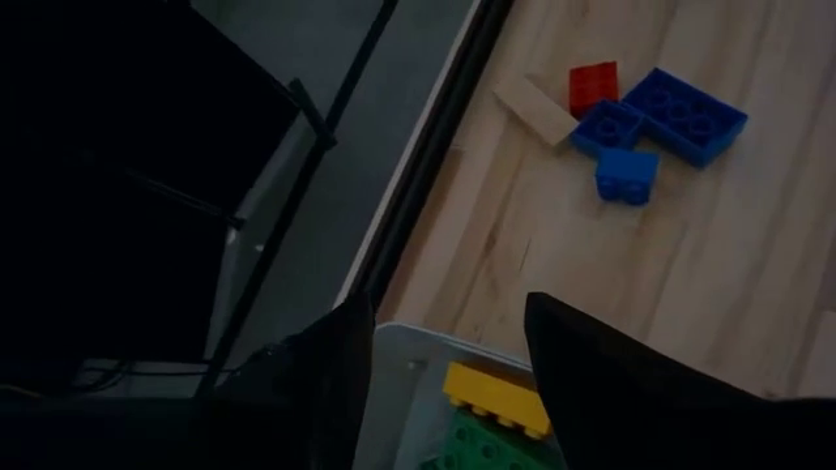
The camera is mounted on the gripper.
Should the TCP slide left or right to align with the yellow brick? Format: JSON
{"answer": "right"}
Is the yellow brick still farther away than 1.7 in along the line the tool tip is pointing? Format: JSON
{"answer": true}
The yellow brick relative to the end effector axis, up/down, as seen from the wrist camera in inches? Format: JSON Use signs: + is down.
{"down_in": 4.4}
